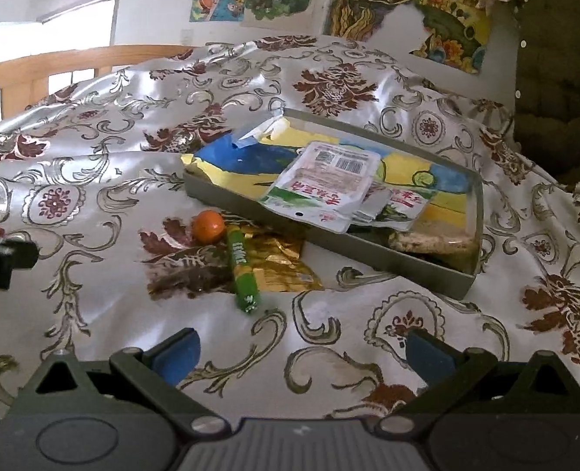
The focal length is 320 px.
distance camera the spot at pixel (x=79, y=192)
12.3 inches
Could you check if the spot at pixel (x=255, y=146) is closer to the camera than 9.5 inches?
no
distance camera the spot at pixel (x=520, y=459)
1.3 inches
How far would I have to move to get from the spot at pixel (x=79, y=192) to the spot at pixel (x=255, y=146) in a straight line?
10.5 inches
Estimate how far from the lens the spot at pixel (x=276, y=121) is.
20.6 inches
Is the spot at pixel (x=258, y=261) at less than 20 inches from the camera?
yes
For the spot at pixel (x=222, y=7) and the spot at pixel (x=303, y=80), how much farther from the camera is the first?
15.4 inches
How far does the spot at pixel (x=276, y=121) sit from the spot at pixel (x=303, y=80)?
5.4 inches
